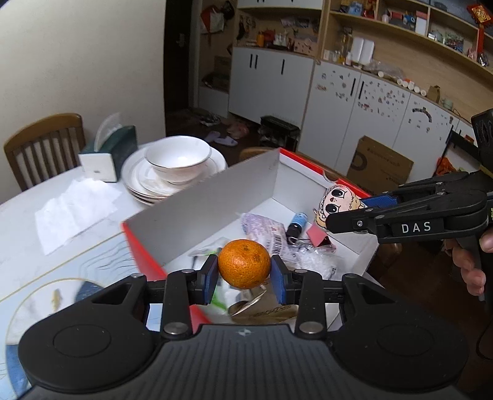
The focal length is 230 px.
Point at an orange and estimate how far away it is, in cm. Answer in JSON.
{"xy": [243, 261], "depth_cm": 13.4}
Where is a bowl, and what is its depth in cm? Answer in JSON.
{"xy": [178, 158], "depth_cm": 41.5}
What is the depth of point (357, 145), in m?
1.517
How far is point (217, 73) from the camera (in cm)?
243.0
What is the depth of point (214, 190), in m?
0.314
